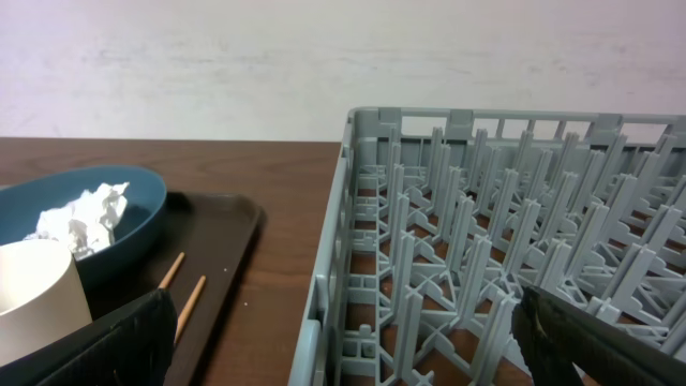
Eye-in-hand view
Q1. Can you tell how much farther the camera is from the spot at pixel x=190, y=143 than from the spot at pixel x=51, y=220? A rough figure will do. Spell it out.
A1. Ten inches

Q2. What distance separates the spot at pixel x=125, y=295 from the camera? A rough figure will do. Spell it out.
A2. Twelve inches

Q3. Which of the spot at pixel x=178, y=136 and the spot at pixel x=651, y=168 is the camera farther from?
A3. The spot at pixel x=178, y=136

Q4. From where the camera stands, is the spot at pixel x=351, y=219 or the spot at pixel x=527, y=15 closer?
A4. The spot at pixel x=351, y=219

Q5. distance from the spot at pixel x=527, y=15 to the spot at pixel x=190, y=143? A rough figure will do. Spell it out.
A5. Twenty-two inches

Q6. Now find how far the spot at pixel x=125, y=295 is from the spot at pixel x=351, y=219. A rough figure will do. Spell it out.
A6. Nine inches

